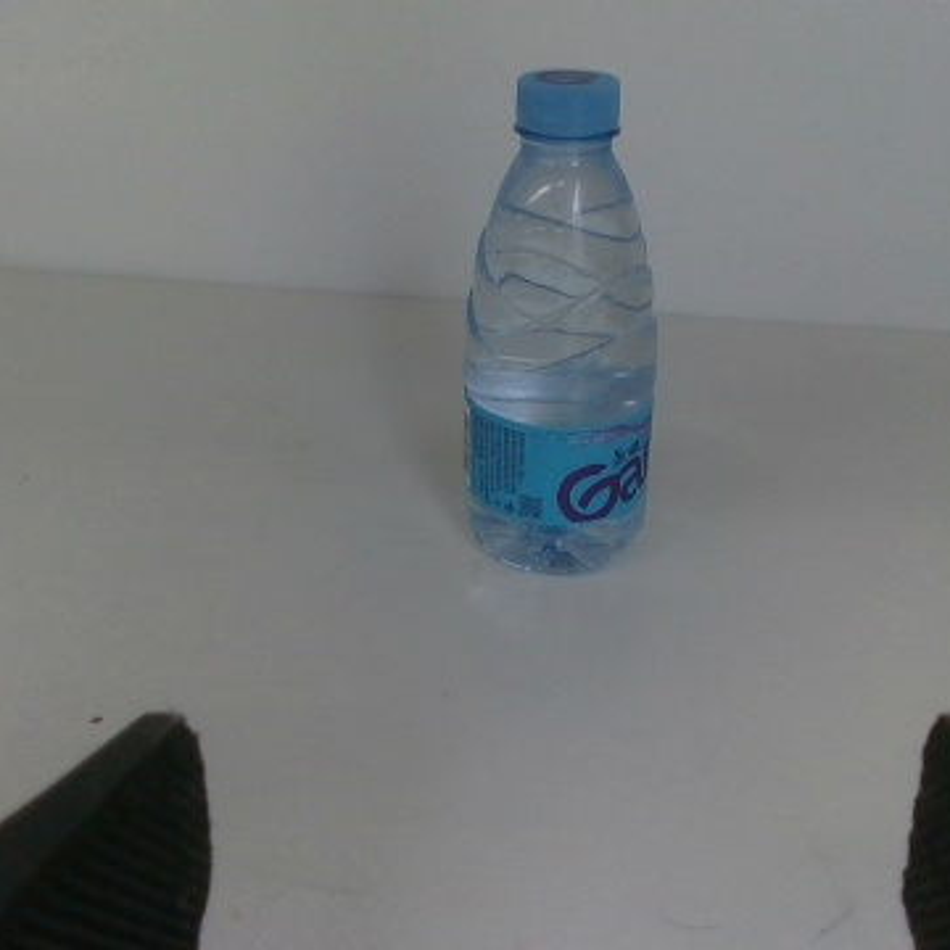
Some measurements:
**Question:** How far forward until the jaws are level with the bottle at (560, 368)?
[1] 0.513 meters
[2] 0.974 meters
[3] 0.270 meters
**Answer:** 3

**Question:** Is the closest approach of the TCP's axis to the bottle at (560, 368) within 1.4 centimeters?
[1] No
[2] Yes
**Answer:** 1

